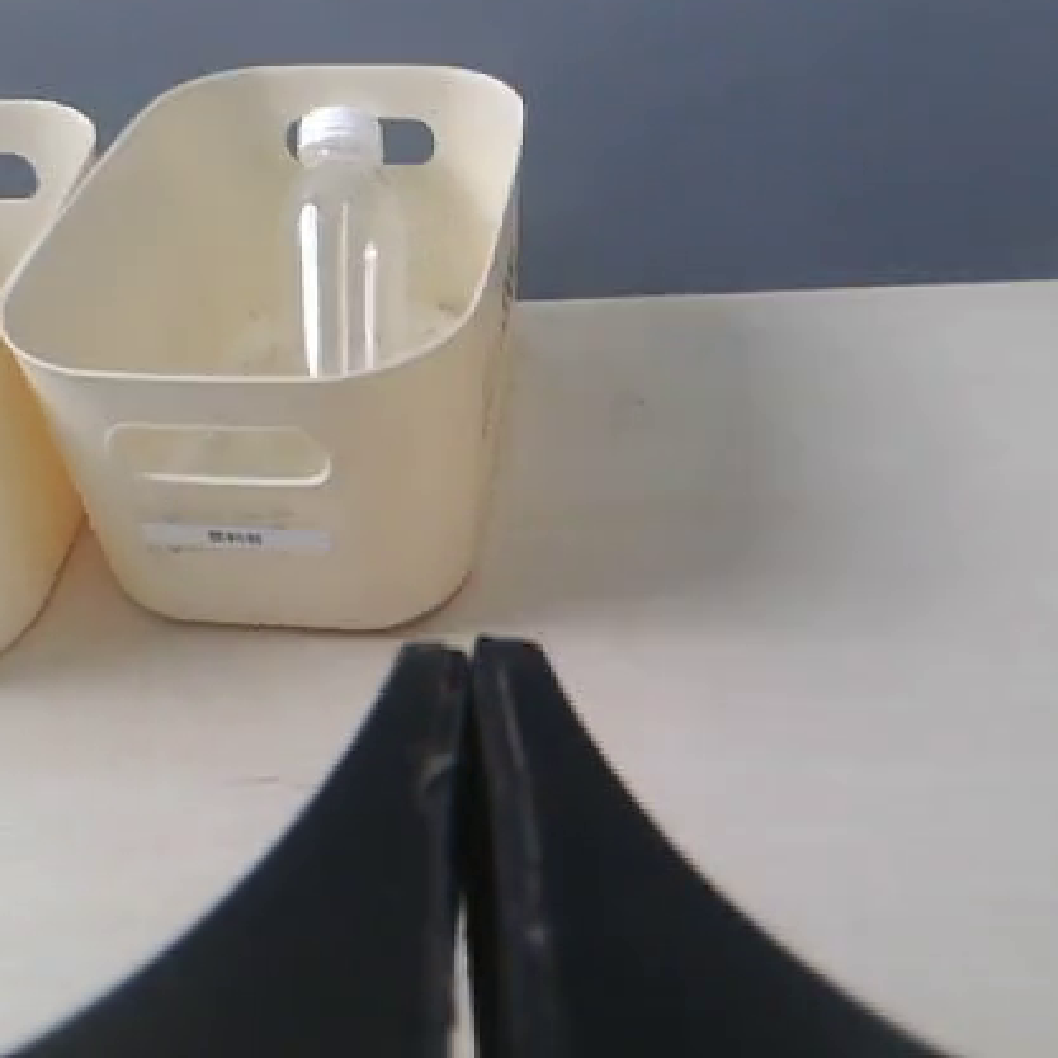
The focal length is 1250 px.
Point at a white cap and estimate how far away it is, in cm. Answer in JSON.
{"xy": [343, 130], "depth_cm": 59.5}
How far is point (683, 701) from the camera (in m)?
0.470
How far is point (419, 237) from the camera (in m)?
0.632
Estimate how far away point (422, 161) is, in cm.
65.3
